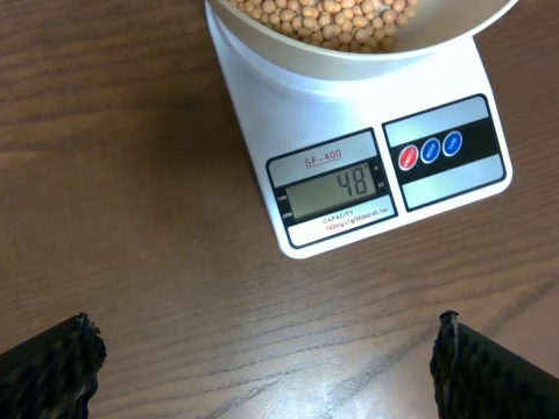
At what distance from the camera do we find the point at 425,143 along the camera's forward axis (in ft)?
0.747

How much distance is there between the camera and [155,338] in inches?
8.98

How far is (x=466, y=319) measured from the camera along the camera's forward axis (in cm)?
24.2

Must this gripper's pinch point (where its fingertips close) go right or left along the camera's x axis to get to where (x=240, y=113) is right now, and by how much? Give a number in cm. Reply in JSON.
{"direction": "left", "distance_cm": 2.0}

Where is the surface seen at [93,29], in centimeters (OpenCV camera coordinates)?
(-12.0, -11.6, 24.0)

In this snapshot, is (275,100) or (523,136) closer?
(275,100)

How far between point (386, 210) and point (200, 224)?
0.113m

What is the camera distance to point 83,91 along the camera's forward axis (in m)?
0.237

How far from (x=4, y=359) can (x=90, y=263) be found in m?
0.172

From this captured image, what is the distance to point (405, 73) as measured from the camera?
226mm

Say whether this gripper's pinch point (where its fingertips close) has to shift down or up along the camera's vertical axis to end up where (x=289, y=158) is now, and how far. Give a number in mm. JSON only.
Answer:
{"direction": "up", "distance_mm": 63}

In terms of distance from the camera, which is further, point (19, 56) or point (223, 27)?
point (19, 56)

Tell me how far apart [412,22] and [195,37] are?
0.133 m

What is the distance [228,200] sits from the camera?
0.778 ft

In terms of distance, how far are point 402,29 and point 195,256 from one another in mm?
177

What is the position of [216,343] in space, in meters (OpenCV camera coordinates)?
(-0.039, 0.082, 0.230)

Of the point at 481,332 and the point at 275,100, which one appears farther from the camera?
the point at 481,332

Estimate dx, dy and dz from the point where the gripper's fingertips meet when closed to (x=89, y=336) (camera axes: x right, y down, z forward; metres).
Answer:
(-0.046, -0.001, 0.000)

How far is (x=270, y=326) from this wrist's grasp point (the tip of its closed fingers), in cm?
14.3

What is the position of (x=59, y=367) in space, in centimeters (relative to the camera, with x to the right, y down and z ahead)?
(-4.9, 3.6, 8.3)

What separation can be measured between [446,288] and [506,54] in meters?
0.163

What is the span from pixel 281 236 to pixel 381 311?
81mm

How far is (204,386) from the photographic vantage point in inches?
8.98

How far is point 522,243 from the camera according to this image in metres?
0.248

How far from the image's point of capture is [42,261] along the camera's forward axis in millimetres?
227
